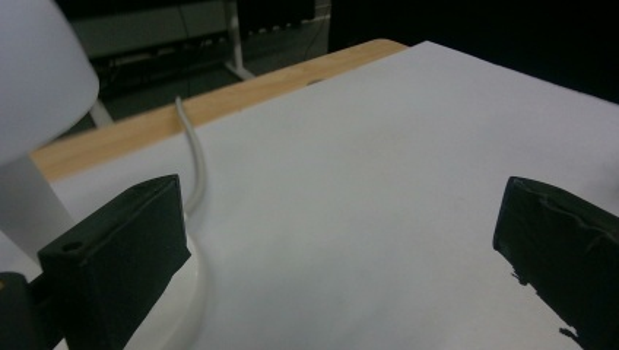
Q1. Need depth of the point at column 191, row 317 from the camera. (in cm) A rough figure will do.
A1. 18 cm.

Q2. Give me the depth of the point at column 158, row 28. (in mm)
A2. 1461 mm.

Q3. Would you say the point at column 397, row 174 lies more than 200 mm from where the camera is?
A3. Yes.

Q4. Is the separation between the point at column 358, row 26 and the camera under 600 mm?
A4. No.

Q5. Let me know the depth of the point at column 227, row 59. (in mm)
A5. 1958 mm.

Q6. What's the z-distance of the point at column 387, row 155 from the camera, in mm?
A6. 328 mm.

